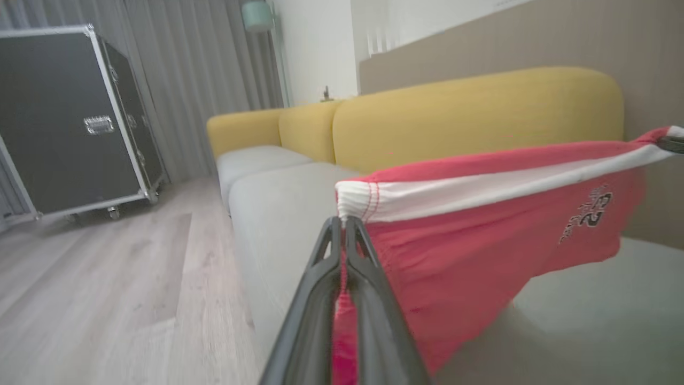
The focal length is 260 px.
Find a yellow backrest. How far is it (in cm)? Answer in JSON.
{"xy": [533, 107], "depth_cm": 55.0}
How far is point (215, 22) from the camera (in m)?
2.74
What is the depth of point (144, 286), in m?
1.09
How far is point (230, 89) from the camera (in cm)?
296.0
